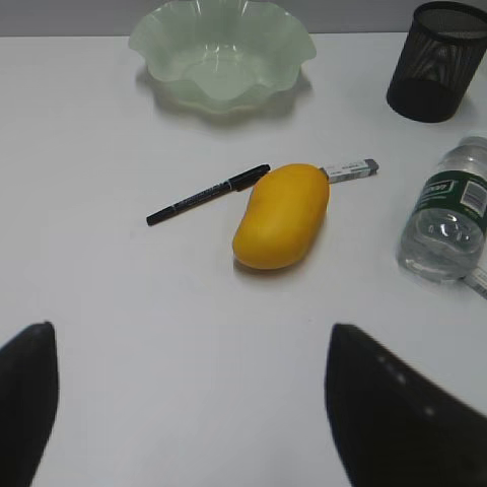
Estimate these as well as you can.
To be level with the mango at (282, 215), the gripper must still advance 28 cm.
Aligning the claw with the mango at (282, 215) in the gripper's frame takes 8 cm right and 6 cm down.
